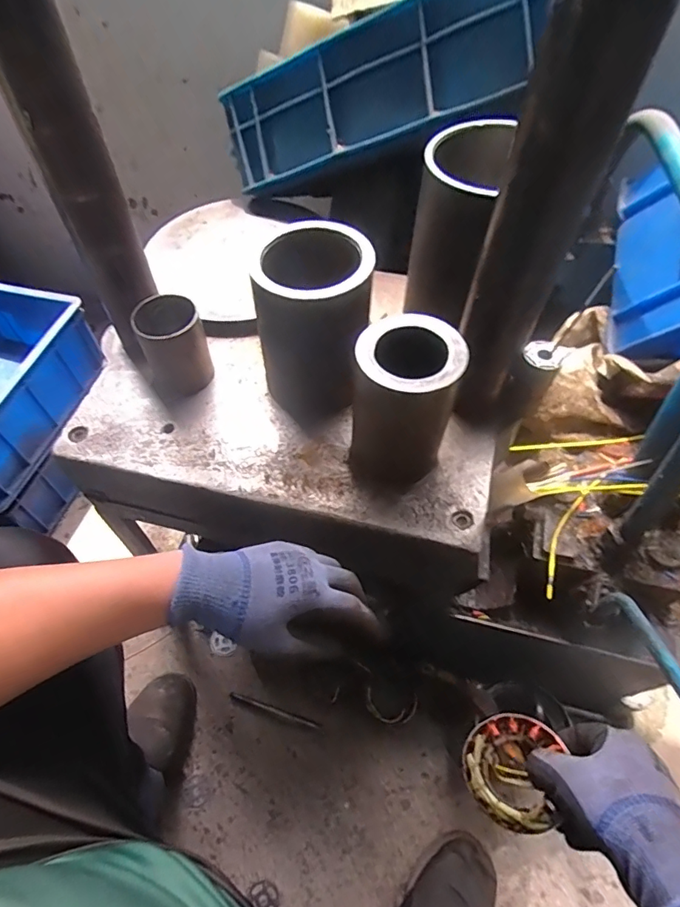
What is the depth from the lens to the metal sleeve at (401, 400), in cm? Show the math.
Opposite edges: (412, 313), (402, 487)
Real span across the line of sight ≈ 16.0 cm
Apparent span = √((412 − 402)² + (487 − 313)²) = 174 px
Focal length ≈ 480 px
Depth = focal length × real span / apparent span = 480 × 16.0 / 174 = 44.1 cm
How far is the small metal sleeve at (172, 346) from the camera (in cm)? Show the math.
Opposite edges: (155, 295), (196, 394)
Real span across the line of sight ≈ 12.0 cm
Apparent span = √((196 − 155)² + (394 − 295)²) = 107 px
Depth = focal length × real span / apparent span = 480 × 12.0 / 107 = 53.8 cm
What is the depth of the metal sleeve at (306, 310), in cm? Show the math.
Opposite edges: (320, 219), (296, 423)
Real span across the line of sight ≈ 21.2 cm
Apparent span = √((320 − 296)² + (423 − 219)²) = 205 px
Depth = focal length × real span / apparent span = 480 × 21.2 / 205 = 49.6 cm
